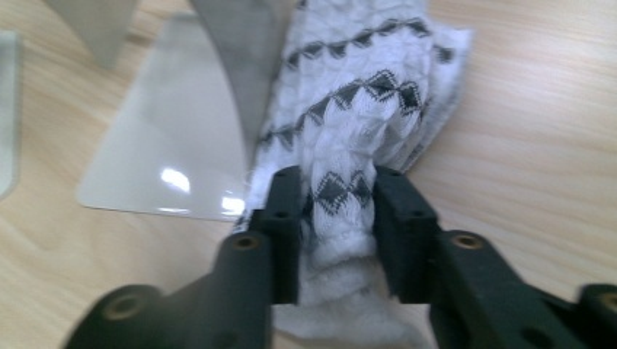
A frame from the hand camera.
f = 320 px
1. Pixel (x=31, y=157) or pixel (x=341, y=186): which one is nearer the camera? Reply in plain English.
Pixel (x=341, y=186) is closer.
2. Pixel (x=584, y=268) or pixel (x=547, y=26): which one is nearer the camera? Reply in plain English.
Pixel (x=584, y=268) is closer.
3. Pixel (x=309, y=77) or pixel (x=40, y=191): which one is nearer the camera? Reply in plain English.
Pixel (x=309, y=77) is closer.
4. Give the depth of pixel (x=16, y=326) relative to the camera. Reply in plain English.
Roughly 11.9 centimeters from the viewpoint.
